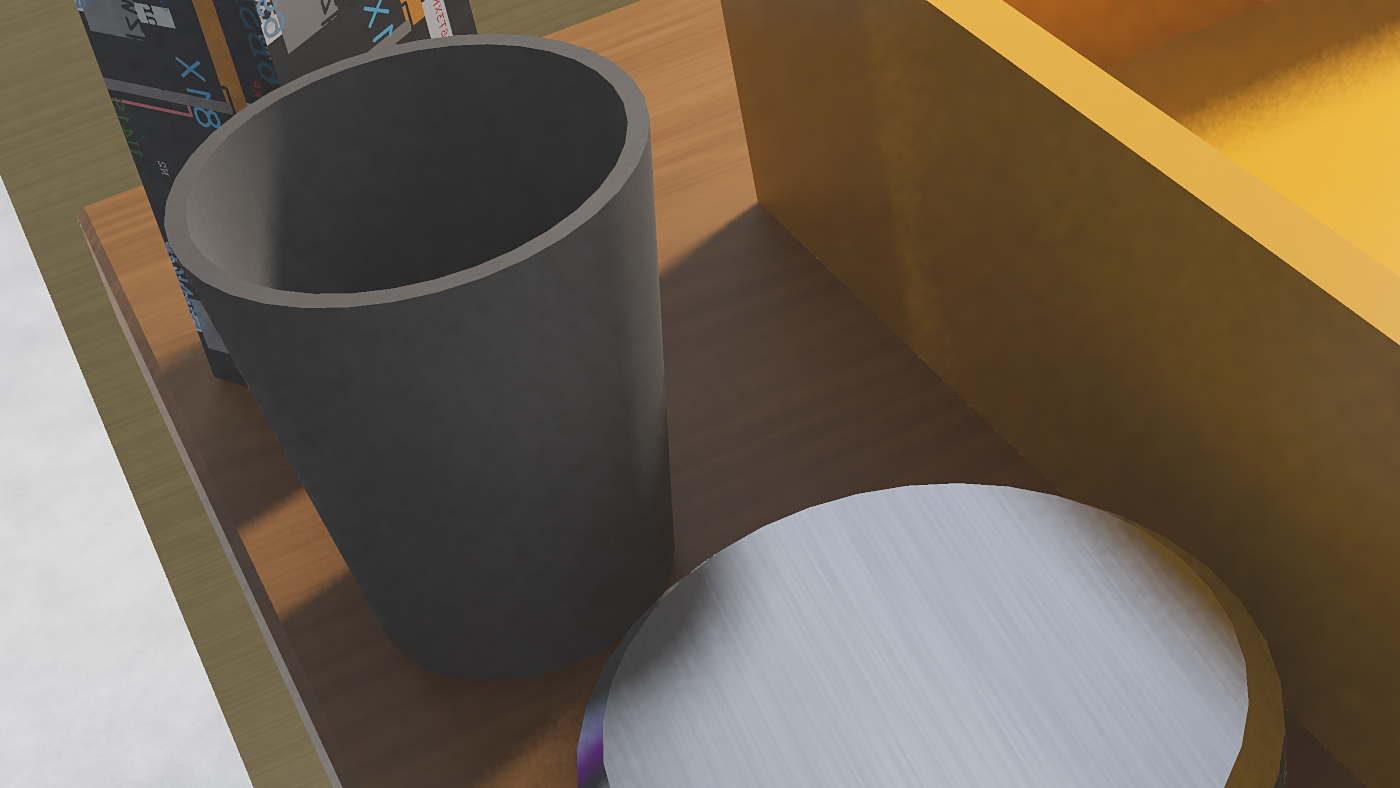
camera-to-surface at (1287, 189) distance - 0.408 m
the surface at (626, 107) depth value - 0.323 m
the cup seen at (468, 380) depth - 0.306 m
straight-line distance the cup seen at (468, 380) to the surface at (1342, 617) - 0.114 m
